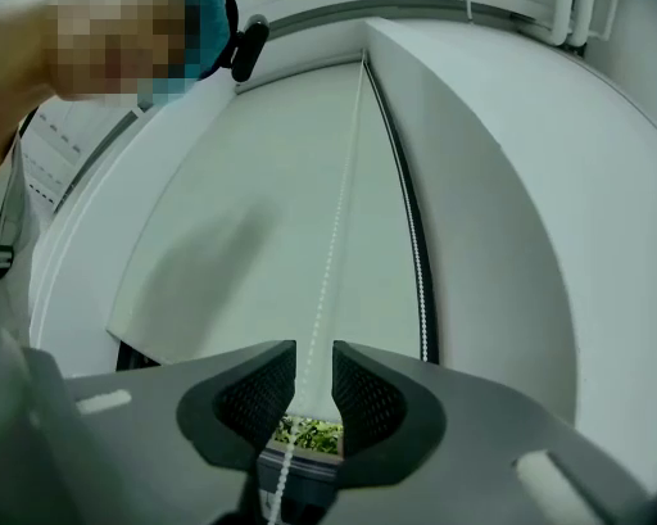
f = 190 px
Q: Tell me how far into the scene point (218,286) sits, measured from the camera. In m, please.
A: 0.321 meters
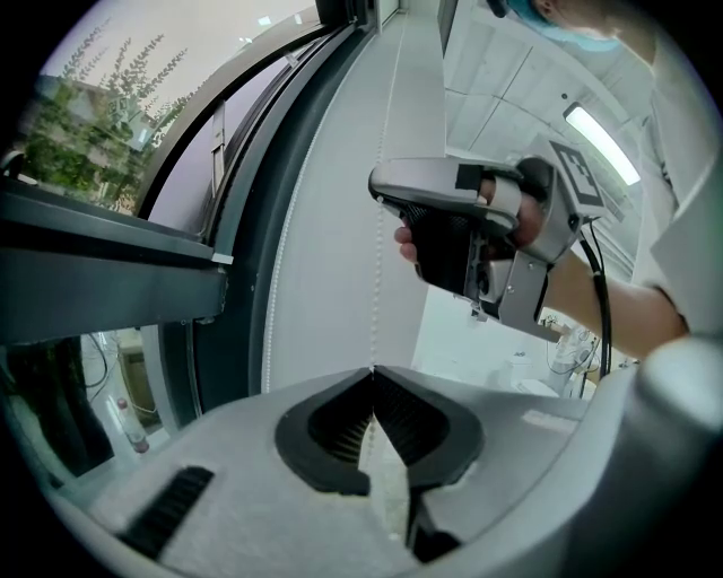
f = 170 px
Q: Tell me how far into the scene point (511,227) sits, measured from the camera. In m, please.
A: 0.092 meters
